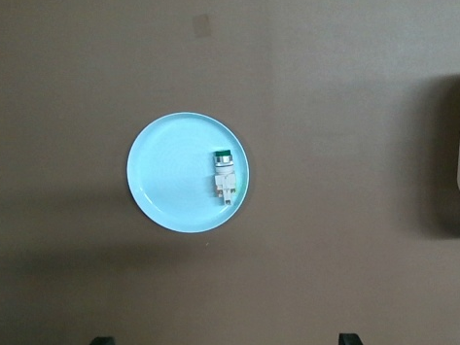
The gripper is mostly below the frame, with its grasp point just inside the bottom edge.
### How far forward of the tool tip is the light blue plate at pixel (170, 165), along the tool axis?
42.6 cm

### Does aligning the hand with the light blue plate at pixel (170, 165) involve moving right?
no

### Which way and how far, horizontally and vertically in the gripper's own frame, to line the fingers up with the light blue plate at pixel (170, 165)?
left by 11.8 cm and up by 8.1 cm

